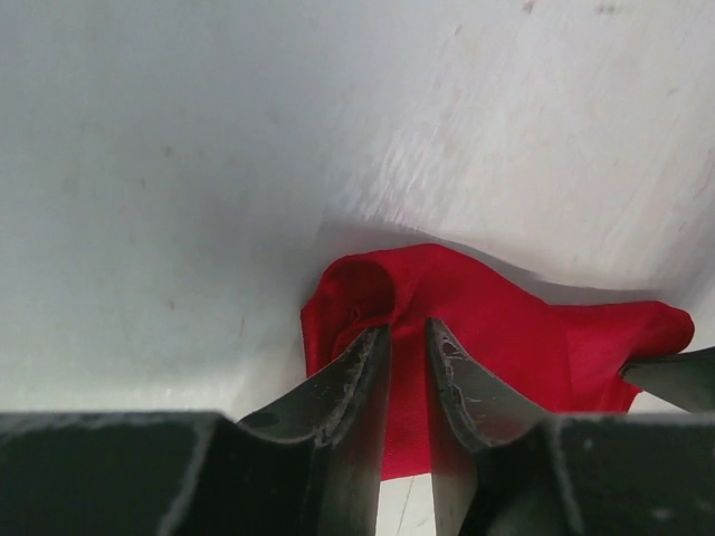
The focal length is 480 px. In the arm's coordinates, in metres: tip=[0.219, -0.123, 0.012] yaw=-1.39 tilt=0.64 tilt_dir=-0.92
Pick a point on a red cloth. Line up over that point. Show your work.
Red cloth: pixel (553, 348)
Going straight down, the gripper lands at: (394, 322)
Offset right in the image ≈ 0.083 m
Offset up in the image ≈ -0.054 m
Image right, in the arm's axes = (cos(yaw), sin(yaw)) = (cos(-1.39), sin(-1.39)) = (0.180, -0.984)
Image up, in the arm's axes = (-sin(yaw), cos(yaw)) = (0.984, 0.180)
Move = offset right × image right + offset up × image up = 0.083 × (0.180, -0.984) + (-0.054) × (0.984, 0.180) = (-0.038, -0.091) m
New position = tip + move = (0.219, -0.123) + (-0.038, -0.091) = (0.181, -0.214) m
Length of the move = √((-0.038)² + (-0.091)²) = 0.099 m
Lined up to begin with (within 0.02 m)? 0.099 ≥ 0.02, so no
